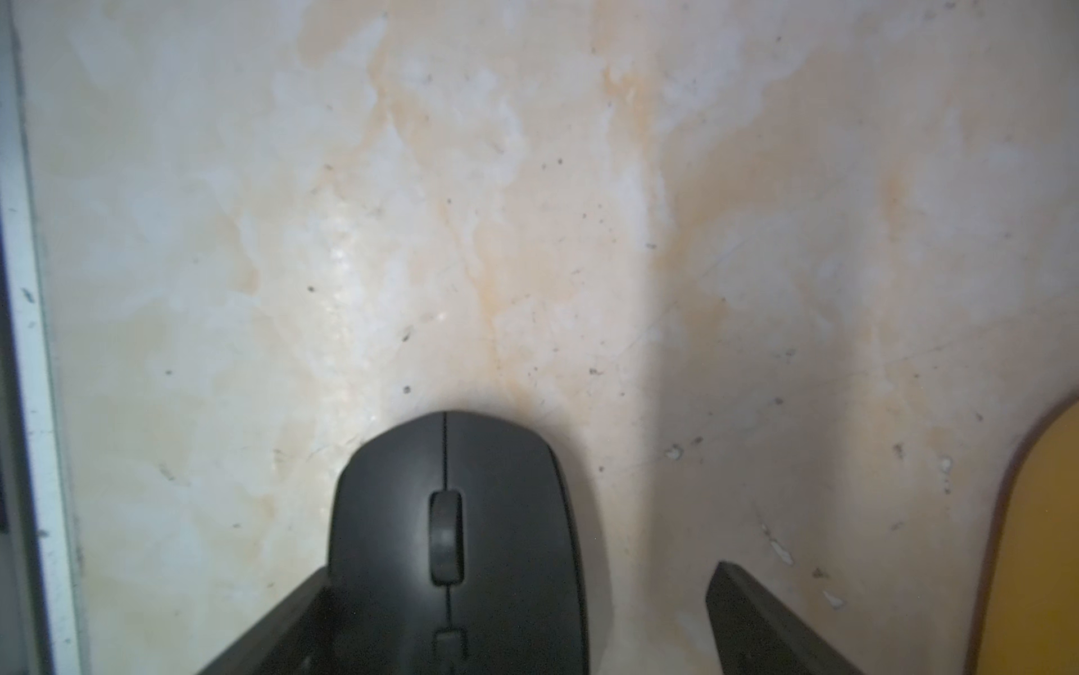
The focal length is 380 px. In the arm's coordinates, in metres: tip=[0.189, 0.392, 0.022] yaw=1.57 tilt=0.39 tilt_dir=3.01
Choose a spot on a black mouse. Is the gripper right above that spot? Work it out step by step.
Black mouse: pixel (455, 556)
Where the gripper would land: (534, 571)
Error right in the picture: about -0.016 m
Error up in the picture: about 0.015 m
Picture right, in the arm's axes = (cos(yaw), sin(yaw)) = (cos(1.57), sin(1.57)) = (0.001, 1.000)
Picture up, in the arm's axes = (-sin(yaw), cos(yaw)) = (-1.000, 0.001)
Move = error right * picture right + error up * picture up = -0.016 * (0.001, 1.000) + 0.015 * (-1.000, 0.001) = (-0.015, -0.016) m
New position = tip + move = (0.189, 0.392) + (-0.015, -0.016) = (0.174, 0.376) m
Length of the move = sqrt((-0.015)^2 + (-0.016)^2) = 0.022 m
Lined up (within 0.02 m)? 0.022 >= 0.02, so no
